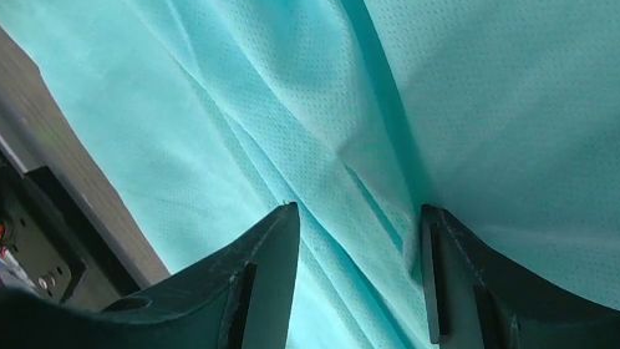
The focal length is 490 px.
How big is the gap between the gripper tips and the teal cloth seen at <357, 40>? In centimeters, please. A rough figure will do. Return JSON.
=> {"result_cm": 5}
